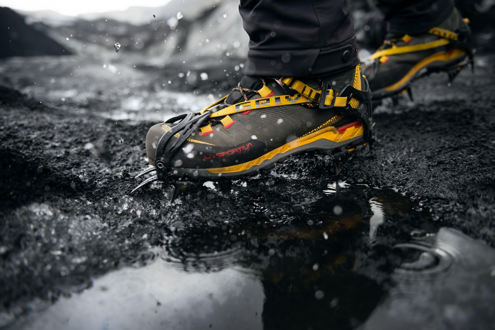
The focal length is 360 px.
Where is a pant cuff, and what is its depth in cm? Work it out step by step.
Pixel: (302, 61)
Edges: (246, 66), (357, 56)
Size in pixels = sqrt((357 - 246)**2 + (66 - 56)**2) = 111 px
Physical size ~ 14.4 cm
Depth = focal length * physical size / size in pixels = 360 * 14.4 / 111 = 46.7 cm
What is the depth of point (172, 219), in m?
0.431
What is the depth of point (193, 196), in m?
0.473
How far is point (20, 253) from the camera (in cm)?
35.6
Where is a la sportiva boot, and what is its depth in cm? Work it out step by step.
Pixel: (263, 126)
Edges: (148, 154), (370, 101)
Size in pixels = sqrt((370 - 148)**2 + (154 - 101)**2) = 228 px
Physical size ~ 30.3 cm
Depth = focal length * physical size / size in pixels = 360 * 30.3 / 228 = 47.8 cm
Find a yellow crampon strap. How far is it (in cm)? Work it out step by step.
Pixel: (278, 100)
Edges: (200, 111), (346, 97)
Size in pixels = sqrt((346 - 200)**2 + (111 - 97)**2) = 147 px
Physical size ~ 19.4 cm
Depth = focal length * physical size / size in pixels = 360 * 19.4 / 147 = 47.5 cm
